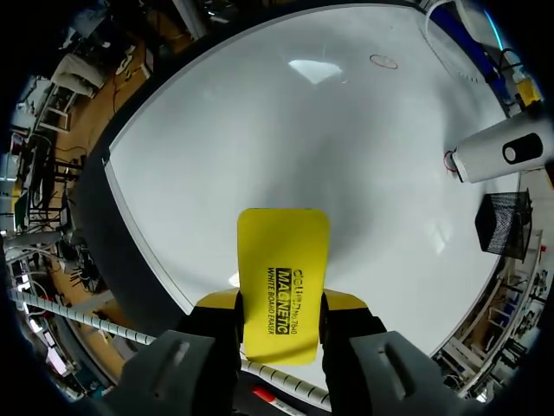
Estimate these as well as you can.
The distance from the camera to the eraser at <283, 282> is 8.9cm.
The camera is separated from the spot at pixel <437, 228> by 15.3cm.
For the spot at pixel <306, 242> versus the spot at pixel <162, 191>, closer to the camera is the spot at pixel <306, 242>.
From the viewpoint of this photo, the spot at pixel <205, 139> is 15.8cm away.
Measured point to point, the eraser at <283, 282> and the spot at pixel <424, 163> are 19.4cm apart.
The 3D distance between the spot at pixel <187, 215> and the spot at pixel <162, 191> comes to 4.2cm.
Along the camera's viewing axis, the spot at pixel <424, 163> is 15.3cm out.
